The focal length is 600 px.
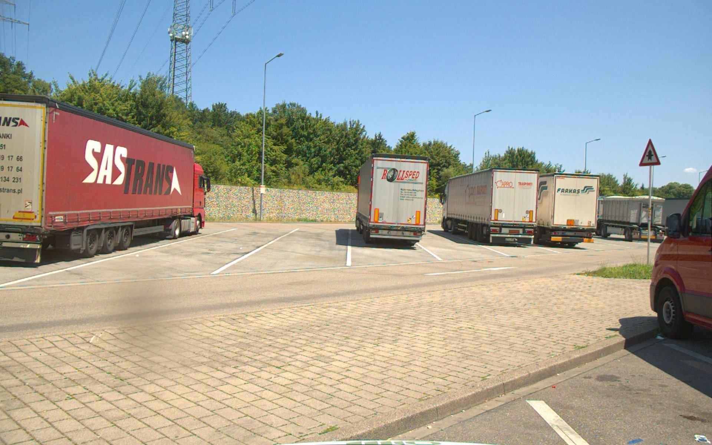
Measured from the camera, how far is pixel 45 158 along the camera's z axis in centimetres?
1451

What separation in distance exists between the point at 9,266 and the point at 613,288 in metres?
14.3

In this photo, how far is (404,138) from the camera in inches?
2784

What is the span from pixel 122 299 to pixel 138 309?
4.71 feet

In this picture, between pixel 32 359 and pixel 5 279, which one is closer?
pixel 32 359

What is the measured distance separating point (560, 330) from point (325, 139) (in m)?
51.9

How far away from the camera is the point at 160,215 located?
76.9 feet

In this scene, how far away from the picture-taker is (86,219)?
1704cm

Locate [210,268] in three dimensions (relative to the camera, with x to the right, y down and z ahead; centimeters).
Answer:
(-418, 130, 1658)

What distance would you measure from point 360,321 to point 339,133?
2144 inches

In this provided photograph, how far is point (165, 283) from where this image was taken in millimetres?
13215

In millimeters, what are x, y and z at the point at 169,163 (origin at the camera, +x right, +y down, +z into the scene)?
(-7796, -2149, 24250)

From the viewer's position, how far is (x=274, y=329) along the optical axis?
23.8 ft

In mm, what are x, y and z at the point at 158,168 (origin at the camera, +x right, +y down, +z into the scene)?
(-7811, -1860, 22963)

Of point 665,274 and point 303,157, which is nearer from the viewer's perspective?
point 665,274

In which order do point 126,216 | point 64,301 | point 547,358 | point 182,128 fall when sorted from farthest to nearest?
point 182,128, point 126,216, point 64,301, point 547,358

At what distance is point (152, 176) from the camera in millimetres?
22193

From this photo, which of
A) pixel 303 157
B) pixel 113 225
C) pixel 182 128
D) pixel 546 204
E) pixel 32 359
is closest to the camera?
pixel 32 359

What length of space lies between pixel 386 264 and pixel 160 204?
9.58 meters

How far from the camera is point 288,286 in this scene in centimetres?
1292

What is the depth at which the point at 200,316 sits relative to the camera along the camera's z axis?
8.60m

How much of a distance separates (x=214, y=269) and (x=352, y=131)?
155 ft

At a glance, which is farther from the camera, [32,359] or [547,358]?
[547,358]
